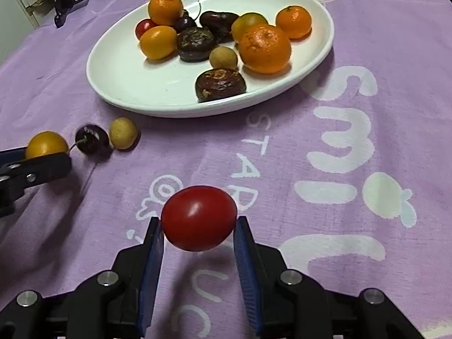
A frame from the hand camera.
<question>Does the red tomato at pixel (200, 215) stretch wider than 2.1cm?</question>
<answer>yes</answer>
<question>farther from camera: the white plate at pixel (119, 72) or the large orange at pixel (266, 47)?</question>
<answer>the white plate</answer>
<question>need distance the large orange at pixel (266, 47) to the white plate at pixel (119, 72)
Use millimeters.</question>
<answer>158mm</answer>
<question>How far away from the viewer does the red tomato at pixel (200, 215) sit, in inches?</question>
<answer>4.3in</answer>
